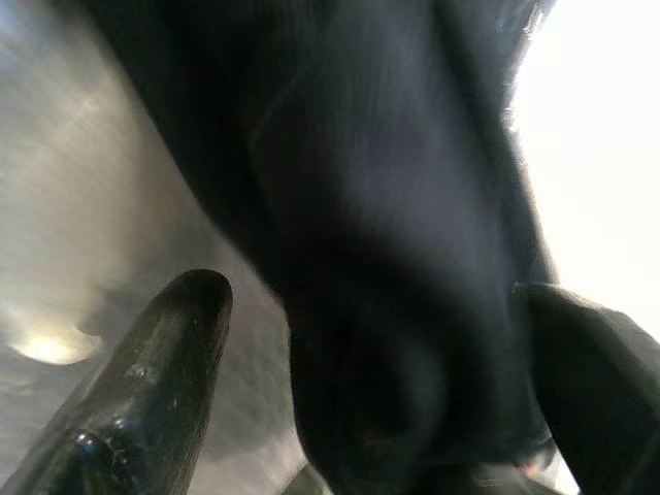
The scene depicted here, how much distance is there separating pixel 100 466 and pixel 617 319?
86 millimetres

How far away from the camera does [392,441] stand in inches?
3.02

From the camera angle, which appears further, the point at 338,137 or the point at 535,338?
the point at 535,338

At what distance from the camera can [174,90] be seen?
7.8 centimetres

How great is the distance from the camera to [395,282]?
6.8 centimetres

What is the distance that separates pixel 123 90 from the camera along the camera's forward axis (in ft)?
0.280

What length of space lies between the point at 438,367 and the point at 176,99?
7.0 cm

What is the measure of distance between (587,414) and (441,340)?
0.027 metres

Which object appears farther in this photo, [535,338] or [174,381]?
[535,338]

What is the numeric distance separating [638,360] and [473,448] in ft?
0.106

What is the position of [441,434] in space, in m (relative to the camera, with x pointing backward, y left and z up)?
(-0.078, -0.020, -0.035)

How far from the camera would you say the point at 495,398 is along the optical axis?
79 millimetres

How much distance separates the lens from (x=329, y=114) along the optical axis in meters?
0.063

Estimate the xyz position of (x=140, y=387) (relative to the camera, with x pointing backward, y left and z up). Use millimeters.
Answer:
(-58, 27, -20)

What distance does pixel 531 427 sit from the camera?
8.2 cm

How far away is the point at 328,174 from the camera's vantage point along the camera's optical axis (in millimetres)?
64

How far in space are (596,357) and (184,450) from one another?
71 millimetres

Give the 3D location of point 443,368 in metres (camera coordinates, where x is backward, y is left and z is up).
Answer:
(-0.076, -0.020, -0.022)

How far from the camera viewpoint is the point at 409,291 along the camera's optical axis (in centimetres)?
6.8
